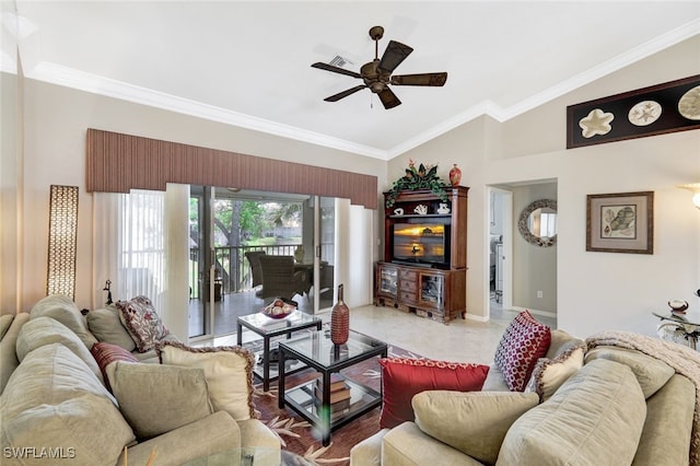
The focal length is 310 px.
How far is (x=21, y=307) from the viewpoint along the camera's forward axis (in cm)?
271

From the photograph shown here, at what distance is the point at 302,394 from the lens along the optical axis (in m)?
2.45

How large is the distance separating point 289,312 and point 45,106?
297cm

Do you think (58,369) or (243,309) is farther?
(243,309)

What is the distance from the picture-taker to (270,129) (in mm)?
4332

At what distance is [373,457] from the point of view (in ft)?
4.18

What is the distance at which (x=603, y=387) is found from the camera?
1.08 metres

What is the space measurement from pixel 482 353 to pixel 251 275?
10.4 feet

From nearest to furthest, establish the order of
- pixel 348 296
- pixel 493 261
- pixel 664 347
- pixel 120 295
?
pixel 664 347, pixel 120 295, pixel 348 296, pixel 493 261

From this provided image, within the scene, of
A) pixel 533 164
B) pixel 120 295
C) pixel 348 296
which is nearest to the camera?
pixel 120 295

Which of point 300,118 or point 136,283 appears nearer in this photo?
point 136,283

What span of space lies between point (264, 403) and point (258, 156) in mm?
2999

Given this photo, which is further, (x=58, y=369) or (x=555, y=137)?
(x=555, y=137)

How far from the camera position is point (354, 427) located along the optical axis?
7.16 ft

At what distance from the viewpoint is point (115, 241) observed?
3174mm

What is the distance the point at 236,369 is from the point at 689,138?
4.72m

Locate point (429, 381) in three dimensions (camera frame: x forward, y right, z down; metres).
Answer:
(1.38, 0.35, 0.66)

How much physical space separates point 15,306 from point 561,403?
3.70 meters

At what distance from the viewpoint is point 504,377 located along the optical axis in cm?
188

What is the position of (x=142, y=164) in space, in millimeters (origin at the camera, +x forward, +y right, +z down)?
(3285, -2194, -723)

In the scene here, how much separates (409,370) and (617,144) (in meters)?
4.03

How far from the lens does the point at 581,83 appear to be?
4027mm

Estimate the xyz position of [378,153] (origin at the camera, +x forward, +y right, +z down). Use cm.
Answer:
(577, 54, -147)
